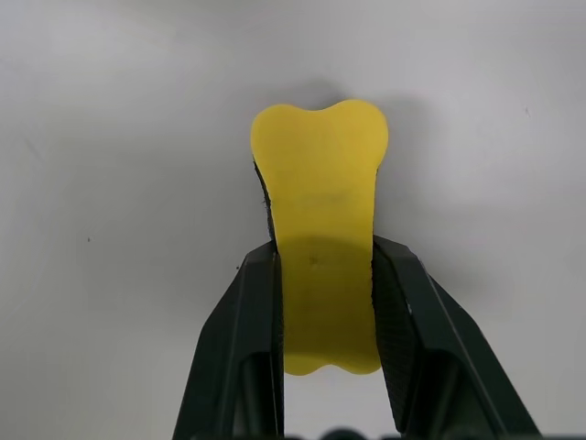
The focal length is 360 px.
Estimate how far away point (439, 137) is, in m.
0.106
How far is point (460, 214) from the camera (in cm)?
10.9
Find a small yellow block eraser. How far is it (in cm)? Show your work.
Location: (318, 159)
Opposite edges: (319, 110), (322, 365)
Span in pixels = √((322 − 319)² + (365 − 110)²) = 255 px
True span ≈ 6.2 cm
Distance from the camera = focal length × true span / span in pixels = 360 × 6.2 / 255 = 8.8 cm
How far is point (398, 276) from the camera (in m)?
0.074
